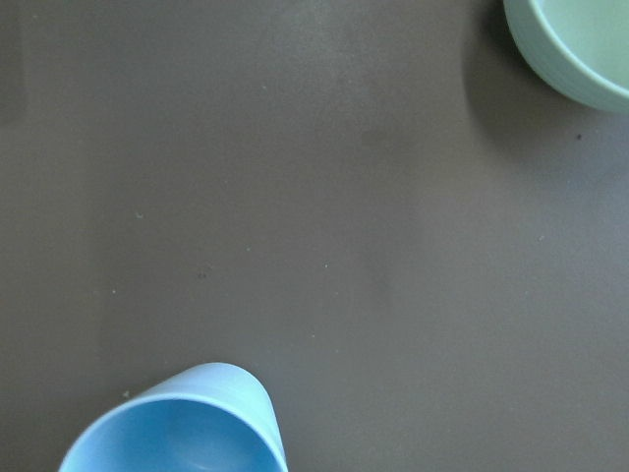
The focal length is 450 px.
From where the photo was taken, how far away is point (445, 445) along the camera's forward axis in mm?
233

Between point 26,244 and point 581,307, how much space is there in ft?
0.944

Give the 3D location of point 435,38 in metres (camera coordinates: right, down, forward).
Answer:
(0.064, -0.104, 0.242)

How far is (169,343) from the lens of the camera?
0.229m

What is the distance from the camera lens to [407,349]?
0.234 metres

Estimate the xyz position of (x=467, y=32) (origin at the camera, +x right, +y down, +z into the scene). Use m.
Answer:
(0.081, -0.108, 0.243)

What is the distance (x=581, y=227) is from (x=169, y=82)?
0.752 ft

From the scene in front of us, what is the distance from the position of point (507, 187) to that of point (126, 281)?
20.3 cm

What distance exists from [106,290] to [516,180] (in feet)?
0.720

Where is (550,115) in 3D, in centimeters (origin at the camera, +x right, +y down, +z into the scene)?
(12.6, -6.4, 24.3)

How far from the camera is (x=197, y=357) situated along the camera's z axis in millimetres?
230

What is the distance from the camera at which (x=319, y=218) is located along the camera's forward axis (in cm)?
23.5

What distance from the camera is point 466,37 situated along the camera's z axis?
0.796 feet

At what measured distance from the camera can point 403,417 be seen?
0.233 metres

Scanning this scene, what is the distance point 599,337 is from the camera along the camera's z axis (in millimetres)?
239

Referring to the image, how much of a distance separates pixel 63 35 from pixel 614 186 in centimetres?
30.0

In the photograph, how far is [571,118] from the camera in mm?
243

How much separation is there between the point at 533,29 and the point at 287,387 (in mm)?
200
